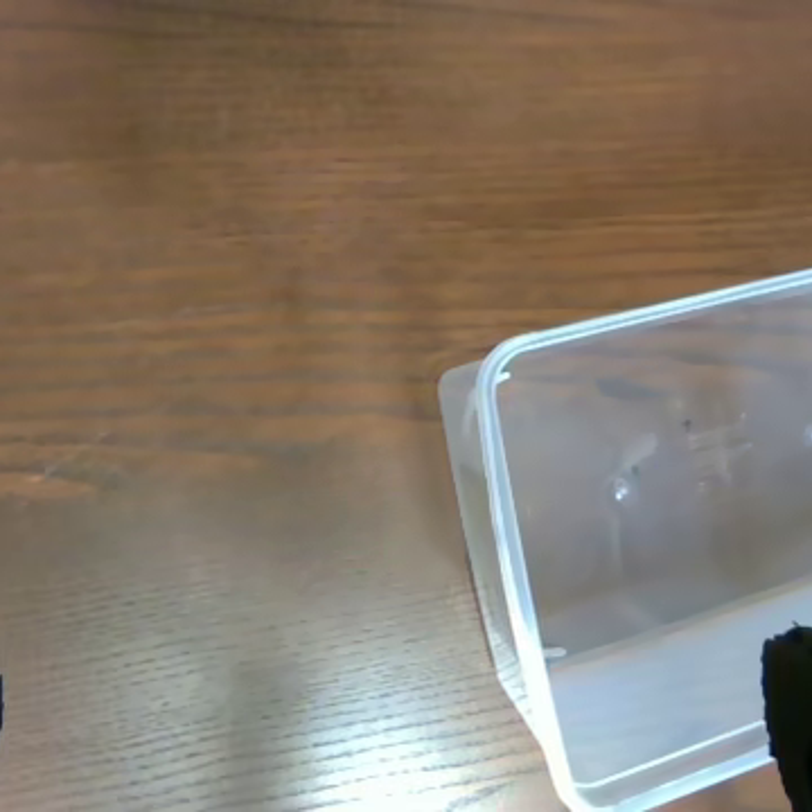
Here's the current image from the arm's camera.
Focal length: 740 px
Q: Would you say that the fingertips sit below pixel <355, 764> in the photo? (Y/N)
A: N.
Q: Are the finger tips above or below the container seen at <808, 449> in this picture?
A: In the picture, the finger tips are below the container seen at <808, 449>.
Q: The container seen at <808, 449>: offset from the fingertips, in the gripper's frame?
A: Move the gripper 221 mm right, 127 mm down and 283 mm forward.
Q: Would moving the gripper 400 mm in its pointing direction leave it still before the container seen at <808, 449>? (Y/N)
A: N
